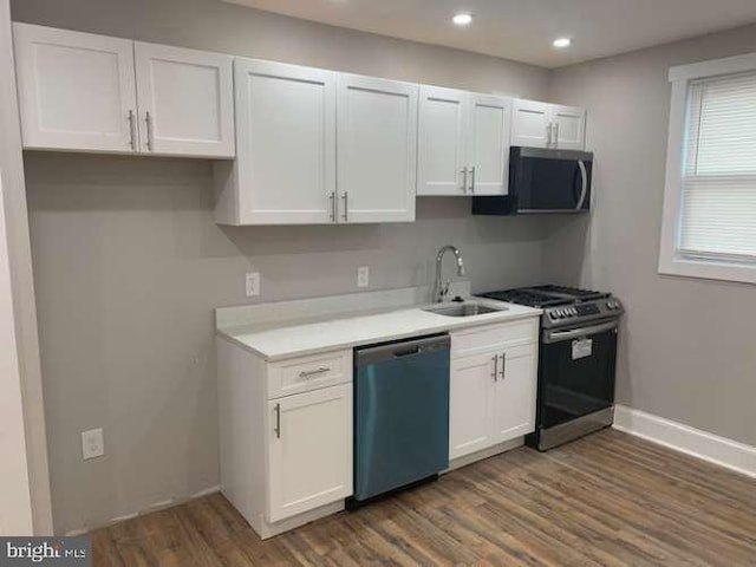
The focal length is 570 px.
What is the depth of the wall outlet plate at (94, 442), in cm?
270.1
